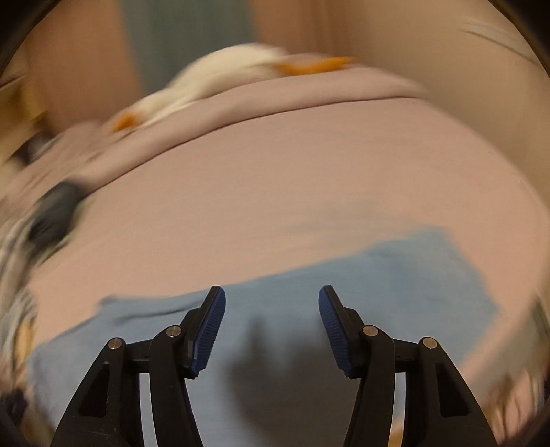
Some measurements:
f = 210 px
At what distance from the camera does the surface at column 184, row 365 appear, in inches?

Maybe 2.4 inches.

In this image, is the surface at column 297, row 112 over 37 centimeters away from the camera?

Yes

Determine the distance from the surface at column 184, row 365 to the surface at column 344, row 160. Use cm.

That's roughly 33.4 centimeters.

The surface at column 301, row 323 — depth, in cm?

Looks like 17.0 centimeters.

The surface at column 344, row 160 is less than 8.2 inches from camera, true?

No

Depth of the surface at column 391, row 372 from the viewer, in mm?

It's roughly 52 millimeters from the lens.

